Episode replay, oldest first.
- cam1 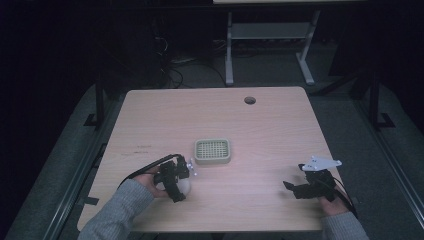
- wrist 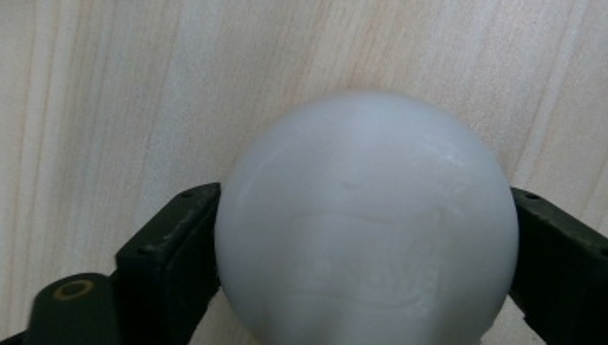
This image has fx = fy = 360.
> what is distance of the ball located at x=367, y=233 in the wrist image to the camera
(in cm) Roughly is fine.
~7 centimeters
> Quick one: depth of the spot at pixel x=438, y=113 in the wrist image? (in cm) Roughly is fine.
~8 centimeters
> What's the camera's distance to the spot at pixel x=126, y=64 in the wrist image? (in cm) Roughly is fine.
~11 centimeters
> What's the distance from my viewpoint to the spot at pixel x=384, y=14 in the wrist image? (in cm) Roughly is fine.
~10 centimeters
